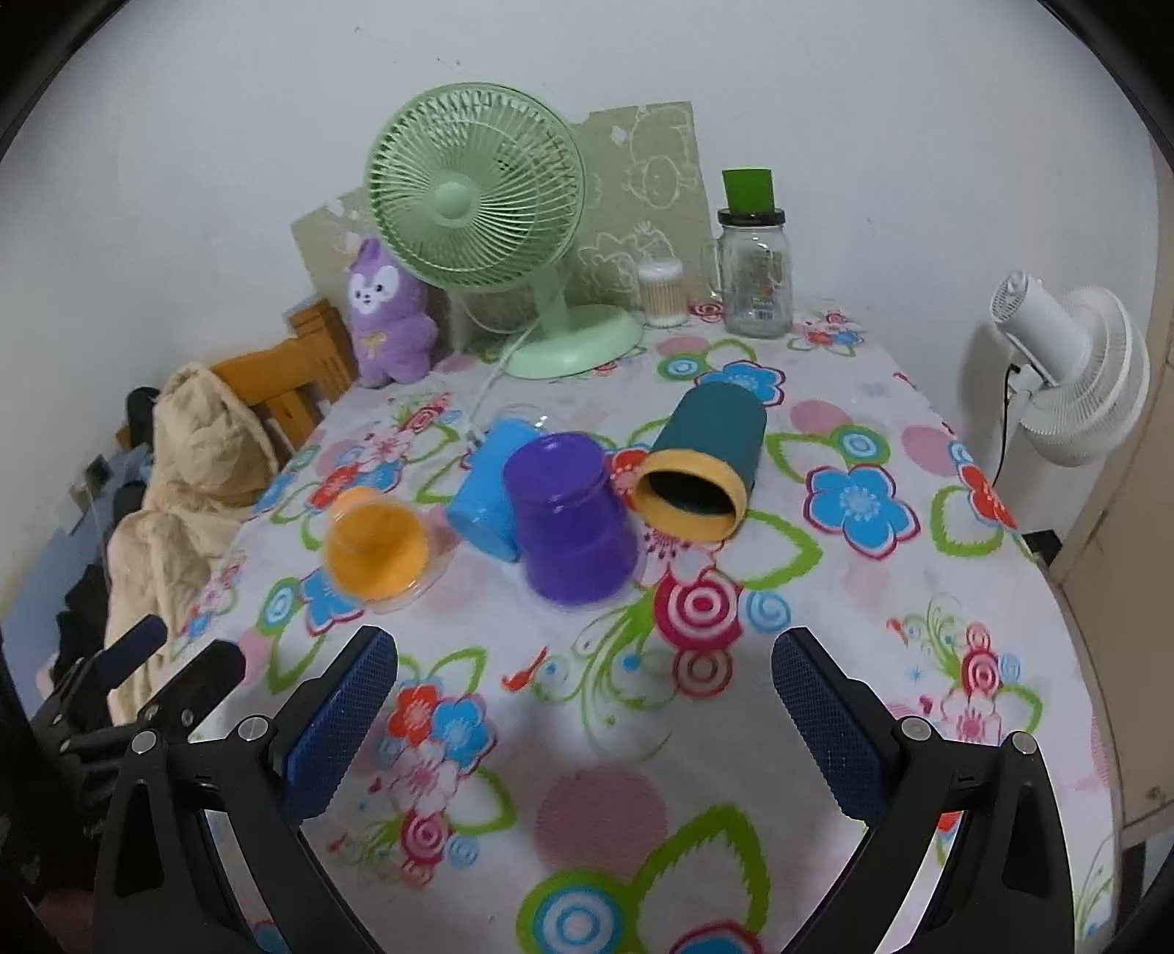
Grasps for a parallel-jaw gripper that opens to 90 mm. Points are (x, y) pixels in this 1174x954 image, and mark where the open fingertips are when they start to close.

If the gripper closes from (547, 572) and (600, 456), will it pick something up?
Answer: Yes

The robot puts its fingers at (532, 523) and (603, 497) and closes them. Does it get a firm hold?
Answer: No

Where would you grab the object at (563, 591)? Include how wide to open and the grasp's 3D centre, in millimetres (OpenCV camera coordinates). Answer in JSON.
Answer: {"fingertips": [[499, 534], [637, 487]], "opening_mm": 75, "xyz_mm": [-8, 4, 230]}

